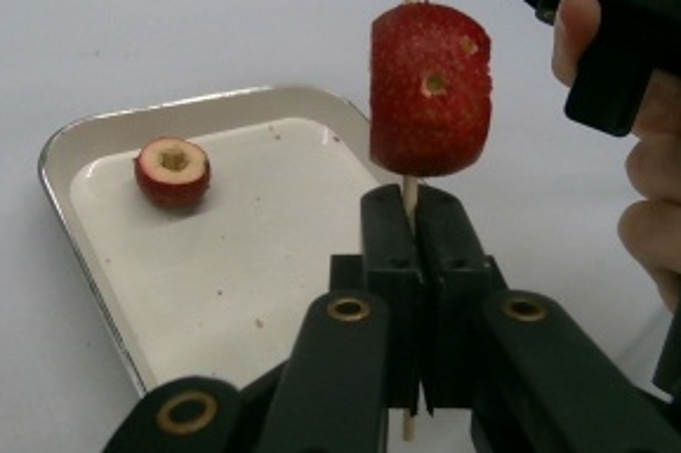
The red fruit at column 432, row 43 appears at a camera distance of 3.3 in.
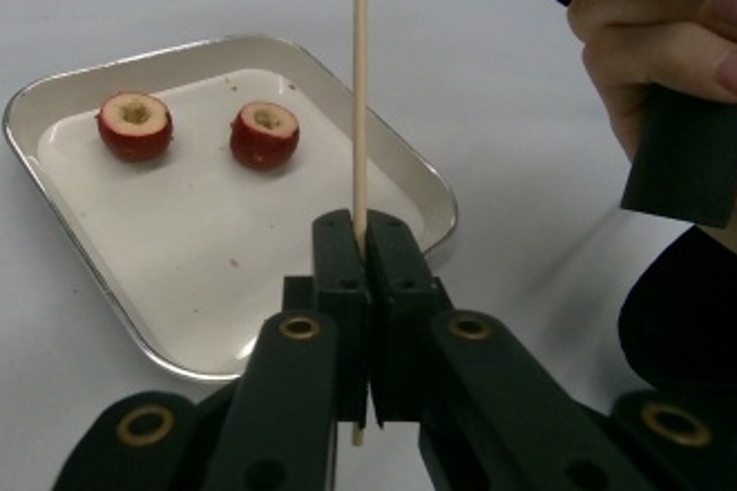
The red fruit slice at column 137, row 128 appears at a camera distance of 7.6 in.
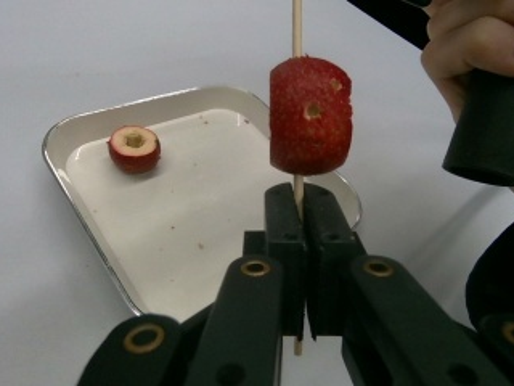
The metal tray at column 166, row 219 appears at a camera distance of 7.7 in.
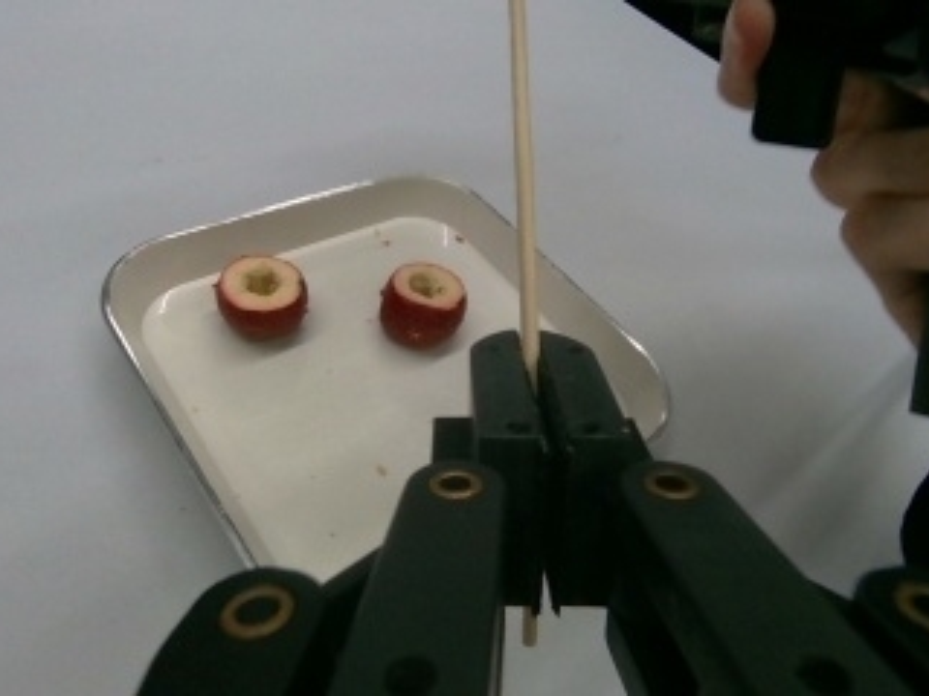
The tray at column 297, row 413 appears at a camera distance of 7.8 in.
